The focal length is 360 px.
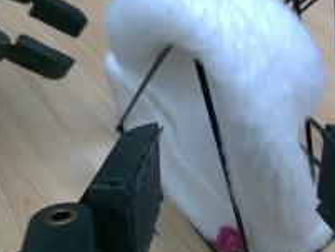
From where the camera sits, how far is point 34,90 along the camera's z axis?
372mm

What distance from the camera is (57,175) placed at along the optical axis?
31.4 cm

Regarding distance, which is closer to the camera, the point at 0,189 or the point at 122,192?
the point at 122,192

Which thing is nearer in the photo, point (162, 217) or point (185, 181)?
point (185, 181)

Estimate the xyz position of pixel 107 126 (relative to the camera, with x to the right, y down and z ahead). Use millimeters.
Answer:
(-54, 0, 344)

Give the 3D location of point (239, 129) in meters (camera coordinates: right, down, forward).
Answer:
(0.034, 0.002, 0.166)

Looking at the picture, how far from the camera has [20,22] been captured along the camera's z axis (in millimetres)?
434

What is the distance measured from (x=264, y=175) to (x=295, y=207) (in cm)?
2.8

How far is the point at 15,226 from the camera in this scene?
289mm

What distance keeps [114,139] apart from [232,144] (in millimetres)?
181

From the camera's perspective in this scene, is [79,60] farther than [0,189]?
Yes

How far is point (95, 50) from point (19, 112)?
0.104 meters

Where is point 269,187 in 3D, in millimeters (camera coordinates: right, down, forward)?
(51, 31, 176)

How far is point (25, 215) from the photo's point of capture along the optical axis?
0.294 meters

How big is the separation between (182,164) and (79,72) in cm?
19.0

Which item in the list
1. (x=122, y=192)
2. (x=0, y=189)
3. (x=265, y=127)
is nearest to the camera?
(x=122, y=192)

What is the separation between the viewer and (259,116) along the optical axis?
0.526 feet

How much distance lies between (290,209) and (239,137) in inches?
1.99

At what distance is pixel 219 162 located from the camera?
8.36 inches

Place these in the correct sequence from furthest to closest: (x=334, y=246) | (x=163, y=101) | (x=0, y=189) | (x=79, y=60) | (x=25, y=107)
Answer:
(x=79, y=60) → (x=25, y=107) → (x=0, y=189) → (x=334, y=246) → (x=163, y=101)

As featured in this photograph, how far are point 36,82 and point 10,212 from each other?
0.454 ft

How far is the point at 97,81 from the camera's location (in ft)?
1.244

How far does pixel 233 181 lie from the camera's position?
188mm
